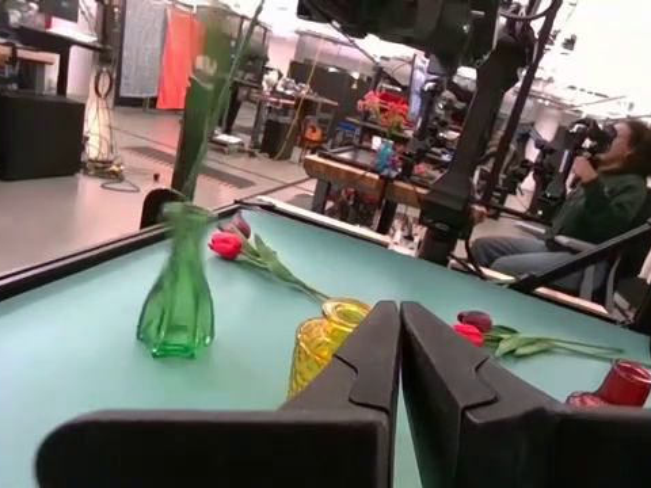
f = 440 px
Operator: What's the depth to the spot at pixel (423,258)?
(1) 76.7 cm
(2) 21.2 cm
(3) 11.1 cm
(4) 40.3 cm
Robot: 1
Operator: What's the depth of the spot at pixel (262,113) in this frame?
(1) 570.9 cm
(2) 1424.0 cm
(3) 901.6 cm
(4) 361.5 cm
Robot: 1
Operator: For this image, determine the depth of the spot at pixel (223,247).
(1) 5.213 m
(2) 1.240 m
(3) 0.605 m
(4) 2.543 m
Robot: 3
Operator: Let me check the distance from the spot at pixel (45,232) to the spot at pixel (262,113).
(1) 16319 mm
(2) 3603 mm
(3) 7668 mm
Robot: 2
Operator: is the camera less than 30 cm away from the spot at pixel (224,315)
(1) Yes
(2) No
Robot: 2
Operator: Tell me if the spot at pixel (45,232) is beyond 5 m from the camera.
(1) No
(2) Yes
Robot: 1
